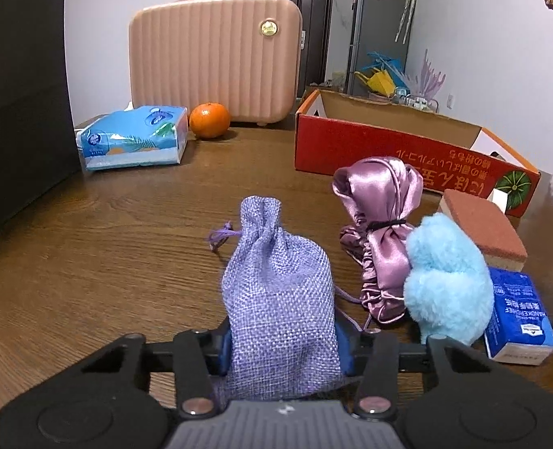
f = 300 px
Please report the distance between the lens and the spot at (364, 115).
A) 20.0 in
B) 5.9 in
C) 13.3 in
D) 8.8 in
A
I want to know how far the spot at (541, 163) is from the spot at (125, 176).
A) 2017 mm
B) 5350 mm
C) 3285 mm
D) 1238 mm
D
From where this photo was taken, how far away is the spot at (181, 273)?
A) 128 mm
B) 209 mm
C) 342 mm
B
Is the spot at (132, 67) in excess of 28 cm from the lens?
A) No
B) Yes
B
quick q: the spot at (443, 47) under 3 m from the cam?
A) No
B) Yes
B
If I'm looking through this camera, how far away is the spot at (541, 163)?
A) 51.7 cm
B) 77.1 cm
B
